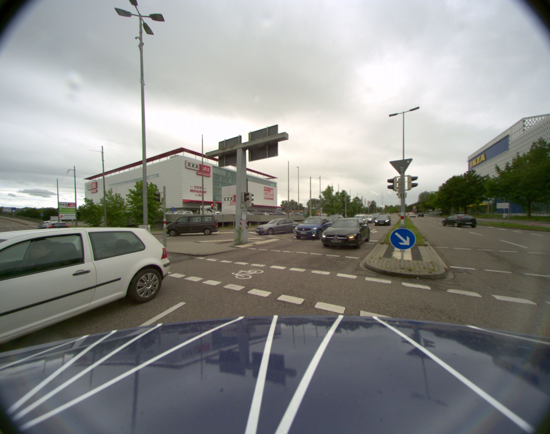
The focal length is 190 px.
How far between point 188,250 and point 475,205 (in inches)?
3117

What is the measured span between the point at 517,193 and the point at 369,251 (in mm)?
52654

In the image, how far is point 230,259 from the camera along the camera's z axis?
318 inches

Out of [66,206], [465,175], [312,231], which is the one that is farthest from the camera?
[465,175]

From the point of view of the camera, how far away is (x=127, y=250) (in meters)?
3.52

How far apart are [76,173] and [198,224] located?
117 feet

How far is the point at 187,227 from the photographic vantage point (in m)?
17.7

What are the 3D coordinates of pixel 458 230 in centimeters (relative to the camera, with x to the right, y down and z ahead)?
(1783, 107, 1883)

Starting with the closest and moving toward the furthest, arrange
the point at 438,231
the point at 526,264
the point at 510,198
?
the point at 526,264, the point at 438,231, the point at 510,198

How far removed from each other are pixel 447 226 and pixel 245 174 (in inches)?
1007

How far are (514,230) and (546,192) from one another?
90.1 ft

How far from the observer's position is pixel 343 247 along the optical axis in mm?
10286

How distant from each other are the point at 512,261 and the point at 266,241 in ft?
36.7

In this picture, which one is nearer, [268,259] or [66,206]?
[268,259]

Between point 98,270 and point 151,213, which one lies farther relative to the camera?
point 151,213

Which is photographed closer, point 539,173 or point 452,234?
point 452,234

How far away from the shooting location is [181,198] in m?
80.0

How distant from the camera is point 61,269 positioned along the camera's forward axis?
283 cm

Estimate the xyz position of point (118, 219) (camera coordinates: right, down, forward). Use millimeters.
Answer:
(-30853, 80, 37875)

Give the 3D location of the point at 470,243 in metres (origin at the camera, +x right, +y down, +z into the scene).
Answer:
(10.65, 1.33, 10.57)

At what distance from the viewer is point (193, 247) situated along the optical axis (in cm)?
1149

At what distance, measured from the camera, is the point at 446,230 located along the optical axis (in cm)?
1826

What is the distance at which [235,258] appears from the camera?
27.6ft
